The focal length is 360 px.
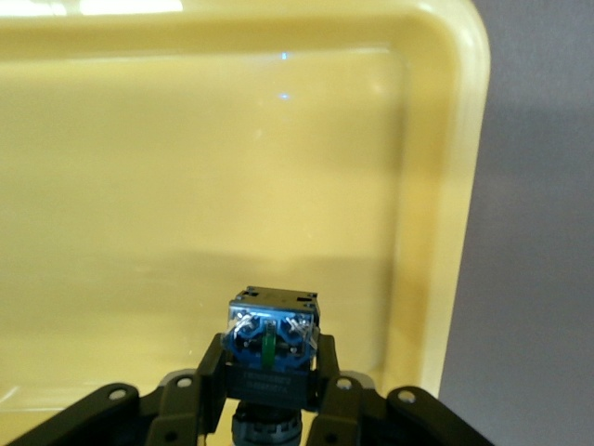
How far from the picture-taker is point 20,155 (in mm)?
180

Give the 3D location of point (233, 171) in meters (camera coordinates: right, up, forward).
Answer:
(-0.034, 0.027, 0.184)

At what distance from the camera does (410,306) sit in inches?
7.93

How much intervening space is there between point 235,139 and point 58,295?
0.14 meters

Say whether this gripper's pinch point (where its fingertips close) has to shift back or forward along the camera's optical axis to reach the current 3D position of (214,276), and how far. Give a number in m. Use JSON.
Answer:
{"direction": "forward", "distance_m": 0.043}

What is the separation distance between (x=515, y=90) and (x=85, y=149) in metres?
0.21

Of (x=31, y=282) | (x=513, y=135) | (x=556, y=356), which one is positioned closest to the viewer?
(x=513, y=135)

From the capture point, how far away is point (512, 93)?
0.558 ft

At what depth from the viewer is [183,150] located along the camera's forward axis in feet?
0.59

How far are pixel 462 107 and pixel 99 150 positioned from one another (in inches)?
6.81

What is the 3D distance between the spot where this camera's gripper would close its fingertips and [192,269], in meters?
0.07

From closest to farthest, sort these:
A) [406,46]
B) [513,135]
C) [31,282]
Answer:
[406,46]
[513,135]
[31,282]

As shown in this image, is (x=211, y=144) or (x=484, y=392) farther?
(x=484, y=392)

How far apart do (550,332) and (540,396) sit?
2.10 inches

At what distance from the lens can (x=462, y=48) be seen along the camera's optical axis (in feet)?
0.46

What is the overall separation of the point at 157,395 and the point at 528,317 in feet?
0.70

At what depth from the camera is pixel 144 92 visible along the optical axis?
169 millimetres

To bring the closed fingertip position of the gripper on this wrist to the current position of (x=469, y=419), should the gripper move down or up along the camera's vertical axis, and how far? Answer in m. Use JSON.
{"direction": "down", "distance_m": 0.076}

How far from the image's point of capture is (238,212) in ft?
0.63

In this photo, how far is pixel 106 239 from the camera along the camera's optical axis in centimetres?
19.7

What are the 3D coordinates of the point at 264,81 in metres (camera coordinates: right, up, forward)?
(-0.016, 0.067, 0.168)

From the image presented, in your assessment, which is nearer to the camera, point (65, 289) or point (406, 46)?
point (406, 46)

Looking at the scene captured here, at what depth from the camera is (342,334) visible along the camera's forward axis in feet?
0.73

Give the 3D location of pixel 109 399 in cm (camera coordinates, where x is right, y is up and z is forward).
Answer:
(-5.6, -5.2, 10.5)

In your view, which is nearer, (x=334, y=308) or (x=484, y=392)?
(x=334, y=308)

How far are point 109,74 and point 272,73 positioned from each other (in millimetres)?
76

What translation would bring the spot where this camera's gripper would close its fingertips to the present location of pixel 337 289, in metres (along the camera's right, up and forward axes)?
(0.033, 0.022, 0.047)
